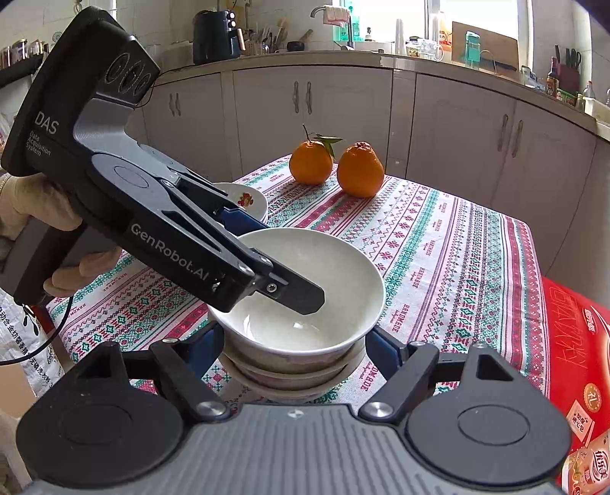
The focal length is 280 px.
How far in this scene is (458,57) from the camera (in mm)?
910

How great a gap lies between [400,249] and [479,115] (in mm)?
823

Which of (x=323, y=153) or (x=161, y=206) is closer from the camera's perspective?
(x=161, y=206)

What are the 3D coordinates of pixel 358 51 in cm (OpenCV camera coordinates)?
(23.0, -77.6, 81.9)

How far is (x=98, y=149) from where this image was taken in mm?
96

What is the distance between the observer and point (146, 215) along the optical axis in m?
0.086

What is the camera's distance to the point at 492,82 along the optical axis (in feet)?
2.091

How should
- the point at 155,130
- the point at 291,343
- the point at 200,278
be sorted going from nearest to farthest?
1. the point at 200,278
2. the point at 291,343
3. the point at 155,130

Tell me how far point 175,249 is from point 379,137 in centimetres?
111.5

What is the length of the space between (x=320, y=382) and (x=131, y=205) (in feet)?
0.415

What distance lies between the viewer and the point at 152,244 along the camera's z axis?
0.088 meters

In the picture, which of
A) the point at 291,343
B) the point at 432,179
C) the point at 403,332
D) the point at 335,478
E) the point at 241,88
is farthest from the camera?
the point at 241,88

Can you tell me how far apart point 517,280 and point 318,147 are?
0.391 meters

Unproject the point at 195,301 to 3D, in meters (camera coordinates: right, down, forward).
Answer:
(-0.110, 0.044, 0.296)

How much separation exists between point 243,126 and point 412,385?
4.745 feet

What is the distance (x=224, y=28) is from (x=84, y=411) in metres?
1.616

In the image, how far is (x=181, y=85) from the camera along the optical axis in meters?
1.297

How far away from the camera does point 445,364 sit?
0.086 metres

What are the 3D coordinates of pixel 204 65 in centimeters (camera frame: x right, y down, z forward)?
(-46.6, -100.4, 114.6)

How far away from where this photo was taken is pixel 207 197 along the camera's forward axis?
0.621ft

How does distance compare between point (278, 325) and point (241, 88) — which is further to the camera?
point (241, 88)

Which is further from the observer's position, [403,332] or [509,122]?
[509,122]

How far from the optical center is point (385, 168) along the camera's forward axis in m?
1.088
